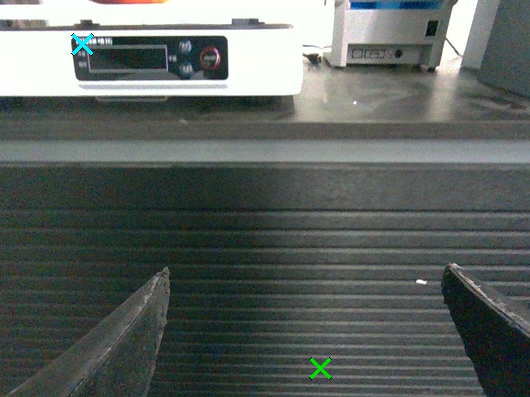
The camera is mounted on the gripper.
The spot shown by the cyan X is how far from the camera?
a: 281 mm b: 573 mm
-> a: 281 mm
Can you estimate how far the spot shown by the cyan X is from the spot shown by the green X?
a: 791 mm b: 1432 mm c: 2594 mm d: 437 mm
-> d: 437 mm
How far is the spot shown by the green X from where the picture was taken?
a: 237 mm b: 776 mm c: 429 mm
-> c: 429 mm
